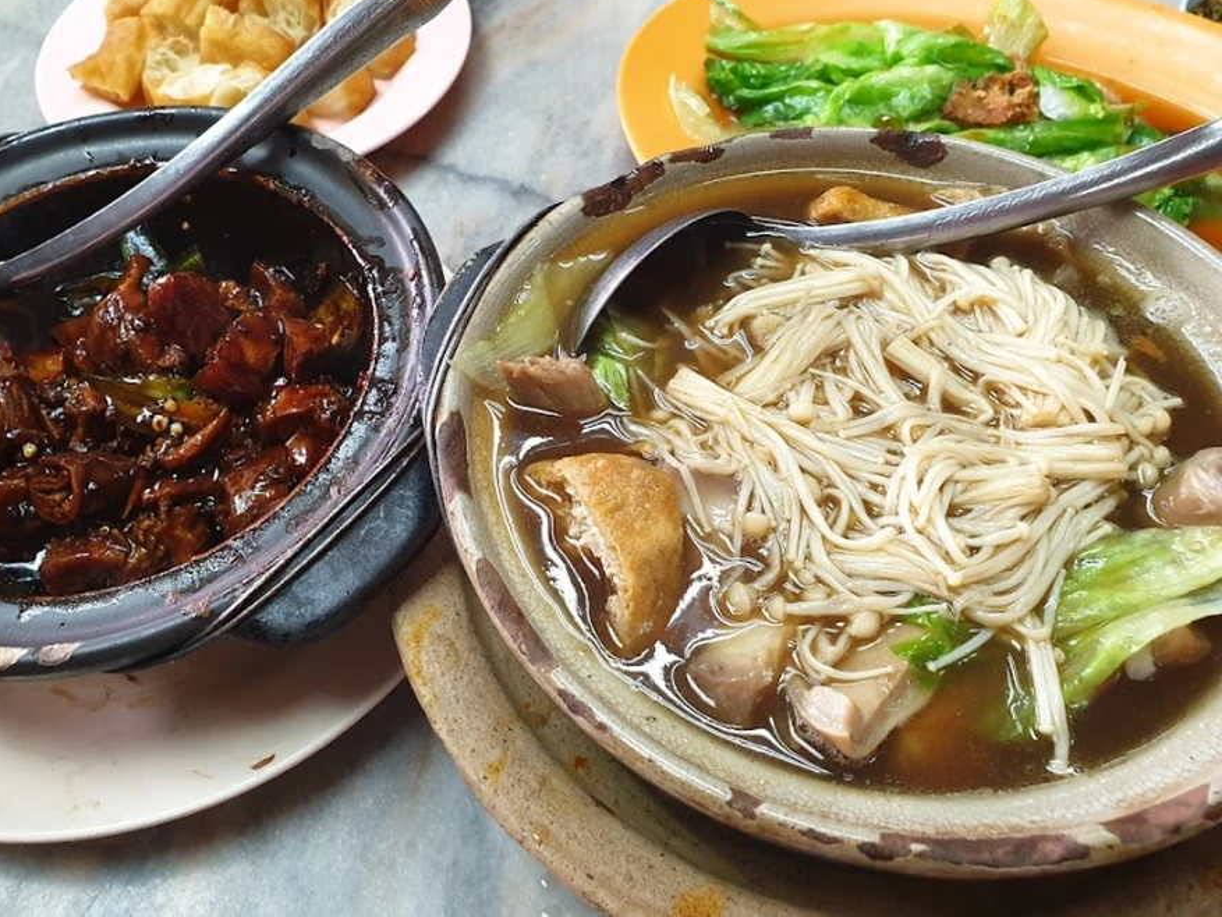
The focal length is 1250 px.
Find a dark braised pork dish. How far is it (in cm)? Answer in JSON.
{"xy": [144, 421], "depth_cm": 33.2}
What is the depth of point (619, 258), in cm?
30.2
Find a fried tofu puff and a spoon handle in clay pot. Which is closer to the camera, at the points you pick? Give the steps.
Fried tofu puff: at (622, 537), depth ~ 26.0 cm
Spoon handle in clay pot: at (257, 110), depth ~ 33.2 cm
Comparison: 26.0 < 33.2
Closer to the camera: fried tofu puff
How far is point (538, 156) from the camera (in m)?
0.45
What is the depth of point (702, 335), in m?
0.31
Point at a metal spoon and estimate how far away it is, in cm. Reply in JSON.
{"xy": [243, 128], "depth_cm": 33.2}
